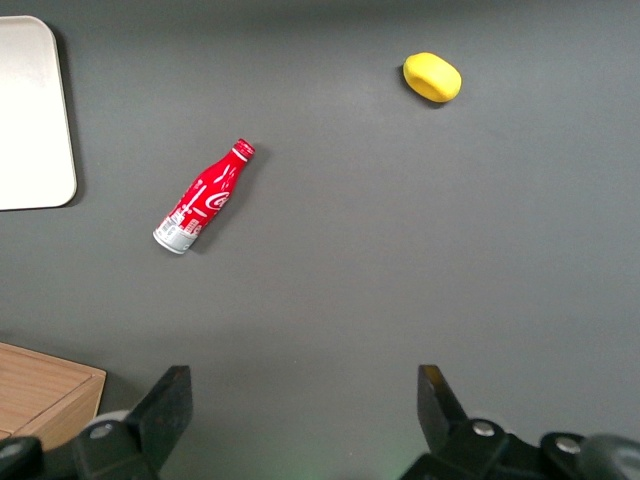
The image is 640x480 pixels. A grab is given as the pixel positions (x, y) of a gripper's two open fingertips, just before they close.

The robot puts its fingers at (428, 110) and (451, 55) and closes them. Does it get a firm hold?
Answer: Yes

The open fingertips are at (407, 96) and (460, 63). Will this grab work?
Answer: Yes

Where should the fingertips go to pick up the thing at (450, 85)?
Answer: [[407, 92], [452, 61]]

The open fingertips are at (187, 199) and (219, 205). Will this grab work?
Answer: No

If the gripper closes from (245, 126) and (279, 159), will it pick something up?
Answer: No

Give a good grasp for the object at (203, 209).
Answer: [[190, 179], [228, 210]]

